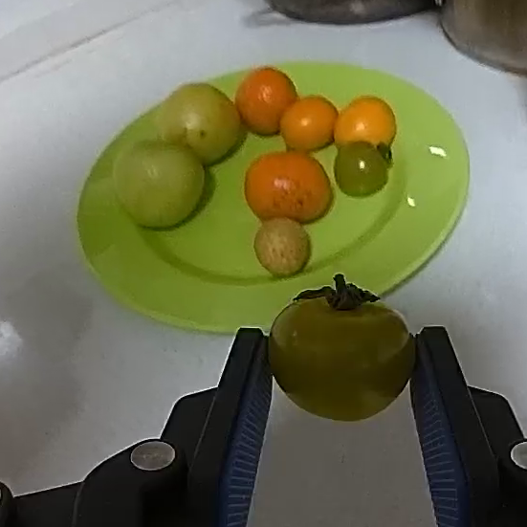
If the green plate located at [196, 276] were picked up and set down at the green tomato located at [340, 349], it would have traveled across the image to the right.
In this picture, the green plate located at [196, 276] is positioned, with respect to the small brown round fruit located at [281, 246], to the left.
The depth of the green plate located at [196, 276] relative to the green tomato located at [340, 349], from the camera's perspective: farther.
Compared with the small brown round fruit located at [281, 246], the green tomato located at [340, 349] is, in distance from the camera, closer.
